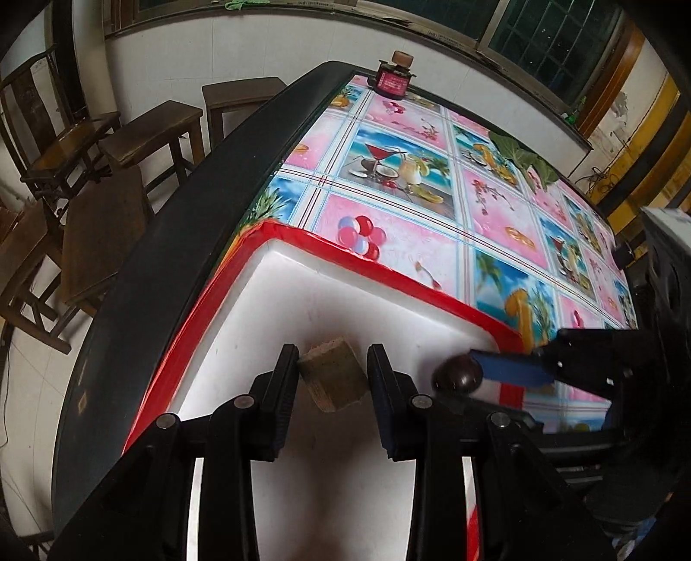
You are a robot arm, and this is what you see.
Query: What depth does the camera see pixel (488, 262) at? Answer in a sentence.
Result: Judging by eye, pixel (488, 262) is 8.9 inches from the camera.
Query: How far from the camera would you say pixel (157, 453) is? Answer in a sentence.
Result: Measured from the camera, pixel (157, 453) is 1.9 inches away.
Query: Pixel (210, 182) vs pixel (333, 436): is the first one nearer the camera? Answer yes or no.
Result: No
